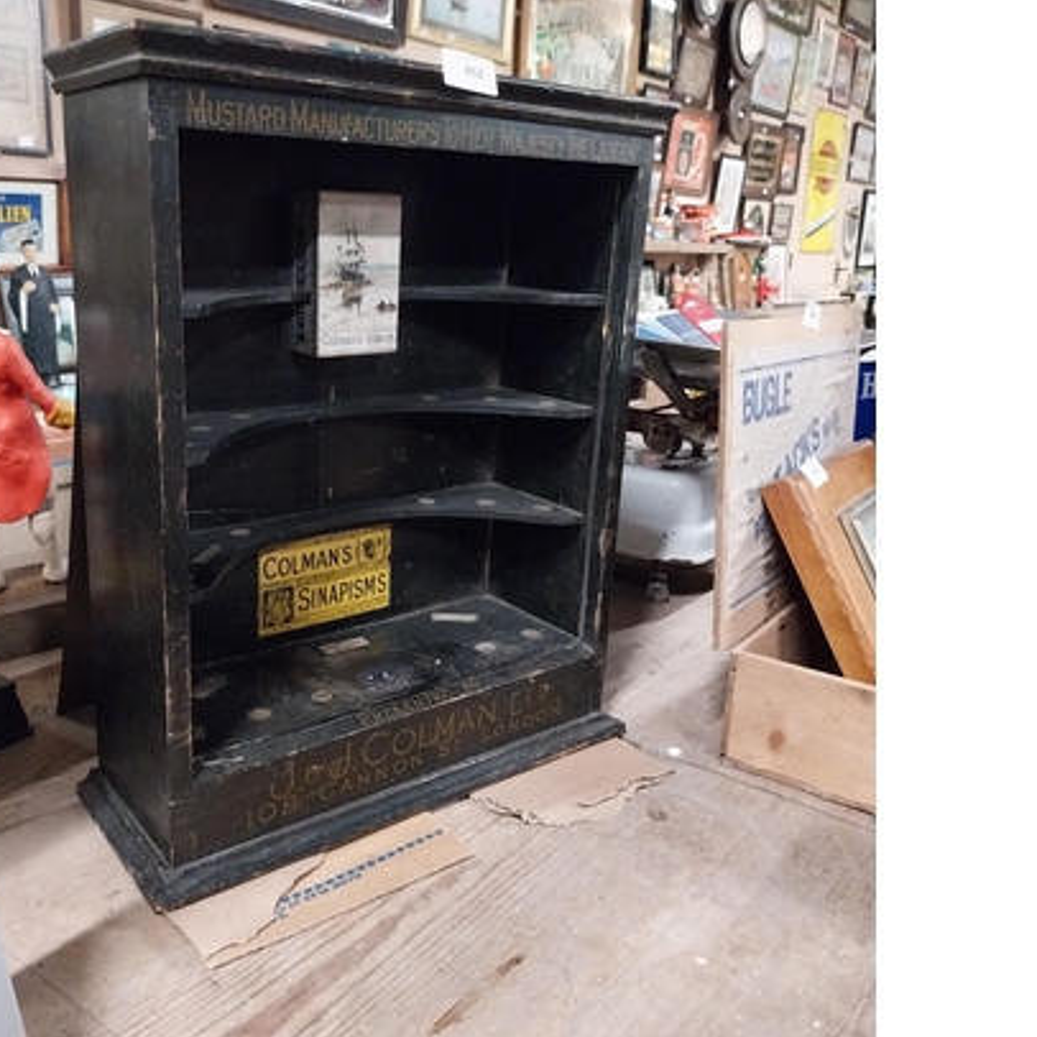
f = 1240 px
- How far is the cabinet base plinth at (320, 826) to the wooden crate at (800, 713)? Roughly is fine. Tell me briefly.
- They're about 476 mm apart.
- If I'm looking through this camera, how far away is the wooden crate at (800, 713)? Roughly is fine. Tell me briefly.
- It's 1204 mm away.
